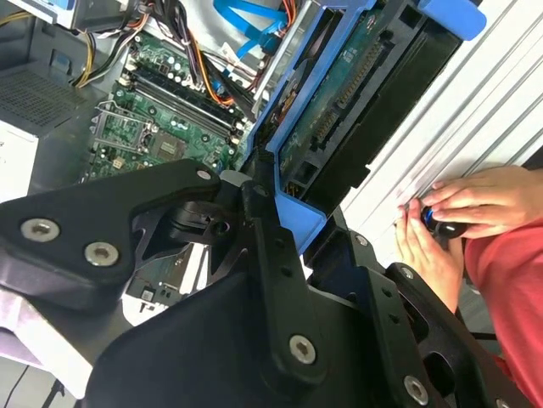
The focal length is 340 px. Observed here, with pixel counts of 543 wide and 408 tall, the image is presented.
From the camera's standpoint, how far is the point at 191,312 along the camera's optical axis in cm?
7.1

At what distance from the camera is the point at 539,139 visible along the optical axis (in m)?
0.463

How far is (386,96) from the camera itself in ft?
0.360

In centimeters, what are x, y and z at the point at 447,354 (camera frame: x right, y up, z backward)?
(5.1, -4.4, -9.6)

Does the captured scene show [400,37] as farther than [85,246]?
Yes

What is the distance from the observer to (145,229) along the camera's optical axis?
0.314 feet

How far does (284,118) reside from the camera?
0.547 feet

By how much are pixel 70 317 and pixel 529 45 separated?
1.739 feet

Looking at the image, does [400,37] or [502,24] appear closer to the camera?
[400,37]

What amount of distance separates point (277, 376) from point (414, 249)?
0.510 meters

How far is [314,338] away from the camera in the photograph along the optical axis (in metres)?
0.069

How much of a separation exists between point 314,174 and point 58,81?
0.404 metres

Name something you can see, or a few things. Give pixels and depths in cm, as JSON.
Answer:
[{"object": "red sleeve", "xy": [510, 288], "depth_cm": 62.4}]

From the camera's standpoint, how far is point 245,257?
0.093 metres

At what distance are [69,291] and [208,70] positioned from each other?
0.340 meters

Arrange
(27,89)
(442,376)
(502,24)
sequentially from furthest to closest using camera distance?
1. (502,24)
2. (27,89)
3. (442,376)

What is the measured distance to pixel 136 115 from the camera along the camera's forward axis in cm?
43.5

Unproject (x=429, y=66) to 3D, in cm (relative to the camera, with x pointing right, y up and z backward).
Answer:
(5.0, 4.2, -10.4)
